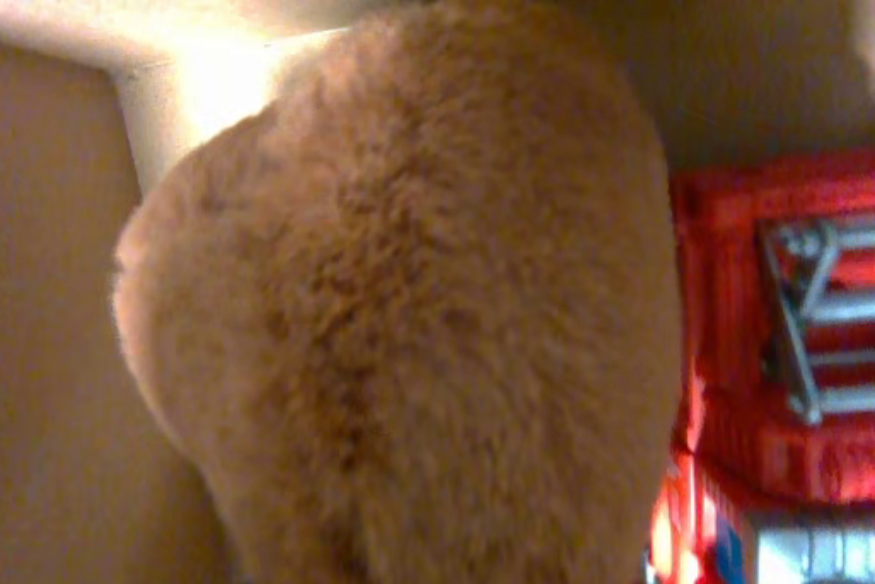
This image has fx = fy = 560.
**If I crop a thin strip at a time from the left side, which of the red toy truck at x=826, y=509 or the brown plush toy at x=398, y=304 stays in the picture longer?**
the red toy truck

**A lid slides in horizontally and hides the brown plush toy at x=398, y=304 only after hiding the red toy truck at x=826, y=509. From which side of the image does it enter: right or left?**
right

